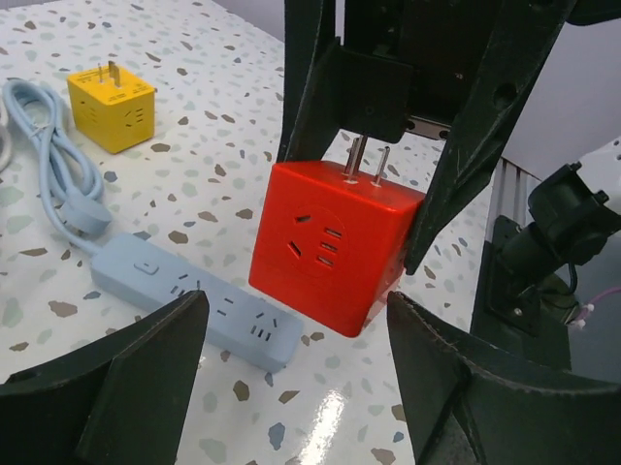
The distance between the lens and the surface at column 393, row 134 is 21.3 cm.
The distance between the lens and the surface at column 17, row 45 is 45.6 cm.
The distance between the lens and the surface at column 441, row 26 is 16.2 cm.
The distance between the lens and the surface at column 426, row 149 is 64.7 cm.
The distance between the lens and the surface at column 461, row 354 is 8.3 cm.
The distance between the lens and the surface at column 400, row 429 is 31.8 cm.
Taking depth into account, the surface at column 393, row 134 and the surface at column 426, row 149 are 46.7 cm apart.
